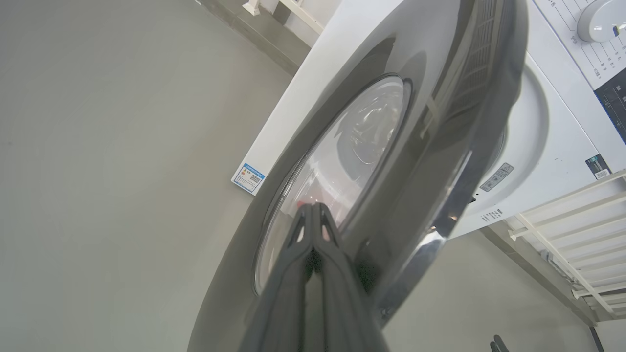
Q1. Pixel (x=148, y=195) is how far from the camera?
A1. 24.5 inches

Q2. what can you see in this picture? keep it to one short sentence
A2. a white front-loading washing machine with its round door open, a grey floor, white railings and a dark gripper.

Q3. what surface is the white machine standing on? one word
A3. floor

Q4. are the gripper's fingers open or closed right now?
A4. looks closed

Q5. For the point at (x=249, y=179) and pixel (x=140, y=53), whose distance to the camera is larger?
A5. pixel (x=140, y=53)

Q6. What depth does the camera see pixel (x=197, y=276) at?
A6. 23.4 inches

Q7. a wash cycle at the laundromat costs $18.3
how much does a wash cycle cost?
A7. $18.3

